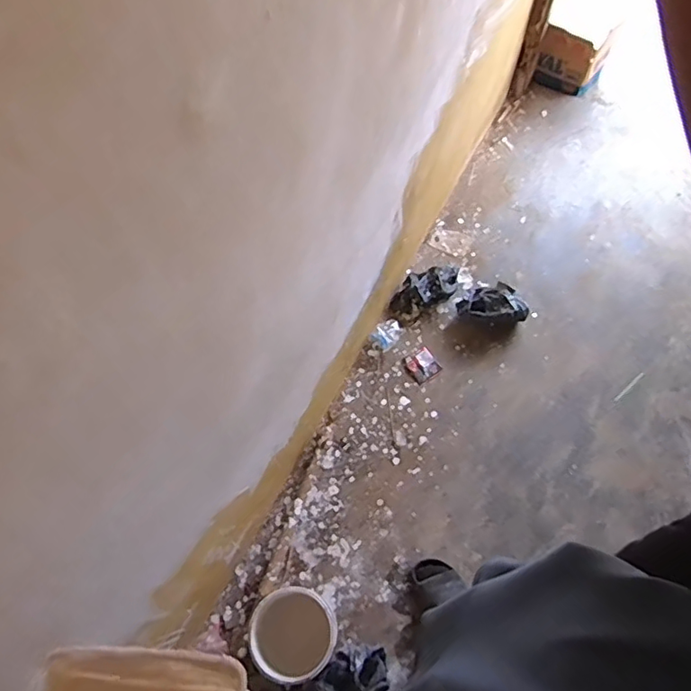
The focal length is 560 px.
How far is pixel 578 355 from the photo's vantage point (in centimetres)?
159.1

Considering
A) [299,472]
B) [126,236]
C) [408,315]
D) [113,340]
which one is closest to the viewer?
[126,236]

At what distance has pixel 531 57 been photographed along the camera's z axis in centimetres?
185.8

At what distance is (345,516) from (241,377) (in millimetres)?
671

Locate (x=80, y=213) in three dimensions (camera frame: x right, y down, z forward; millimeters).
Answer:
(-206, -102, 436)

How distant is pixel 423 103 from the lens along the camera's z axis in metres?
1.101

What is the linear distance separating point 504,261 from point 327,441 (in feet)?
2.553

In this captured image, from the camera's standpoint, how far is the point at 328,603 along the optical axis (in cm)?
131.1

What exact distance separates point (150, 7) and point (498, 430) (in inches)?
50.77

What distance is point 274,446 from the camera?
119.1 centimetres

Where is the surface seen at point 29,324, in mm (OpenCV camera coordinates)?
(-247, -17, 438)

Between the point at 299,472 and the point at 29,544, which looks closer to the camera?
the point at 29,544

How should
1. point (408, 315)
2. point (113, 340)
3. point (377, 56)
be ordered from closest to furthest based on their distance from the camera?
point (113, 340) < point (377, 56) < point (408, 315)

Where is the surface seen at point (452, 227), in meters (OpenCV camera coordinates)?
(0.335, -0.372, 1.766)

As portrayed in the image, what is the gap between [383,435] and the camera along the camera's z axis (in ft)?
4.861

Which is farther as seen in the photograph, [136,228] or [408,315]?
[408,315]

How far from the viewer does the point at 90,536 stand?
656 millimetres

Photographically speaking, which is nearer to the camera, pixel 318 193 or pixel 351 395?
pixel 318 193

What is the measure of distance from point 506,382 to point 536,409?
0.345 ft

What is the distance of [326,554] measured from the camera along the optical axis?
1366mm

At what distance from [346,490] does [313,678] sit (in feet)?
1.465

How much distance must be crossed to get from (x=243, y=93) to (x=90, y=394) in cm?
33.6

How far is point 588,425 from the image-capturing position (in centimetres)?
147.5
